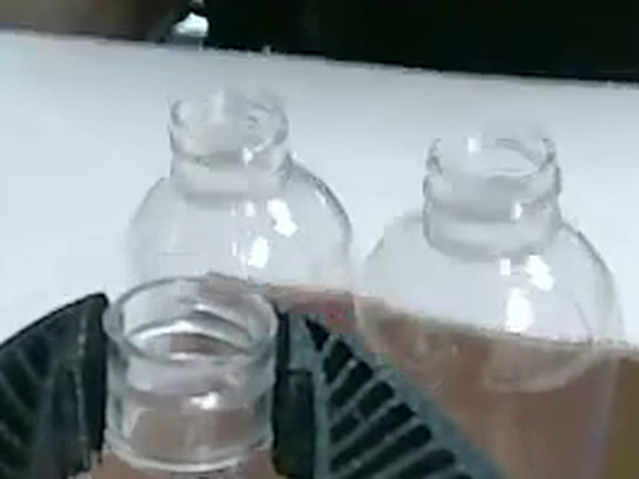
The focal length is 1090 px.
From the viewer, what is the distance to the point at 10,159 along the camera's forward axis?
40.4 centimetres

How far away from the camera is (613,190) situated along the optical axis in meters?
0.374

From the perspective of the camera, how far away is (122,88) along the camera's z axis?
0.447 meters

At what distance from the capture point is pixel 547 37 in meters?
0.525

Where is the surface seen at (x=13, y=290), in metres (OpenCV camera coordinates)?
(-0.096, 0.016, 0.339)

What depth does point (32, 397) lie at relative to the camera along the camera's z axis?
116 mm

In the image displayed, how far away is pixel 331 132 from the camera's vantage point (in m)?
0.411

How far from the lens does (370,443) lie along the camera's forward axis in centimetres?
11.4

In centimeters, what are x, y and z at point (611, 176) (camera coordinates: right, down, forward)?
(9.8, -2.2, 38.1)

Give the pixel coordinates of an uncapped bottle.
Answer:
(193,472)

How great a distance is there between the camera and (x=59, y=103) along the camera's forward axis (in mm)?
438
